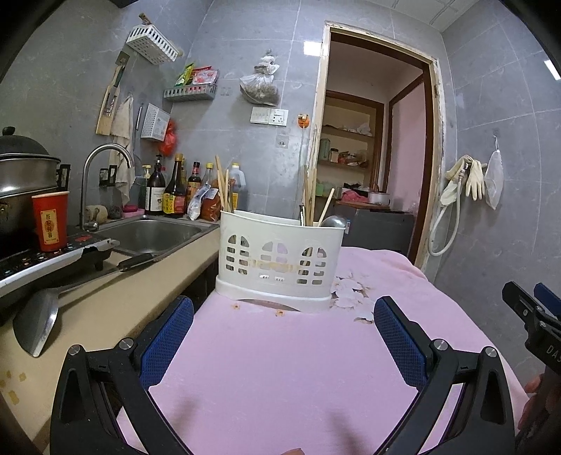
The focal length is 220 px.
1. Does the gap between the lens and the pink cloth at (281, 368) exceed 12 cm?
Yep
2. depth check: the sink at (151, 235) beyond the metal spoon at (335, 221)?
Yep
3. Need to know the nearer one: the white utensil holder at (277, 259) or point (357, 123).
The white utensil holder at (277, 259)
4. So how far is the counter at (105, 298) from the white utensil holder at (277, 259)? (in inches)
10.2 in
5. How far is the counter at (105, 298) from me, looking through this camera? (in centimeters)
21.8 cm
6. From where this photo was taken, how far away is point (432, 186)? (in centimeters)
96.5 cm
